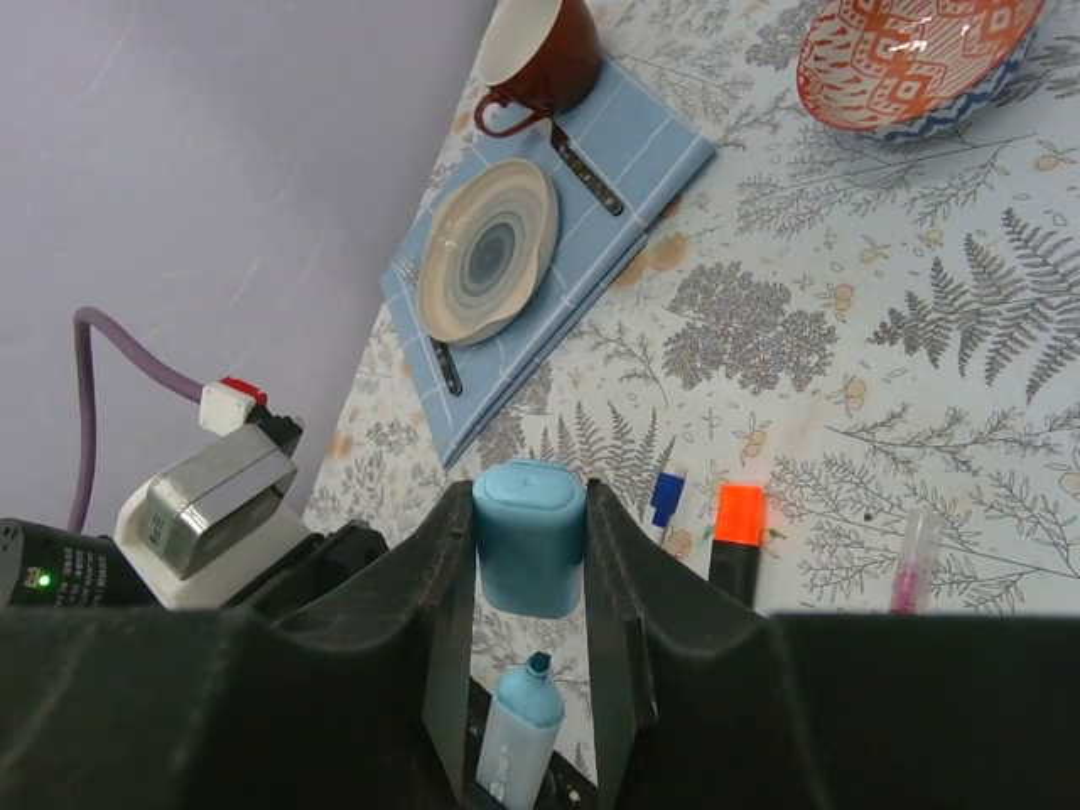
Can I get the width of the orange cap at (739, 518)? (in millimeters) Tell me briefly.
To fit around the orange cap at (739, 518), the fingers should spread 24 mm.
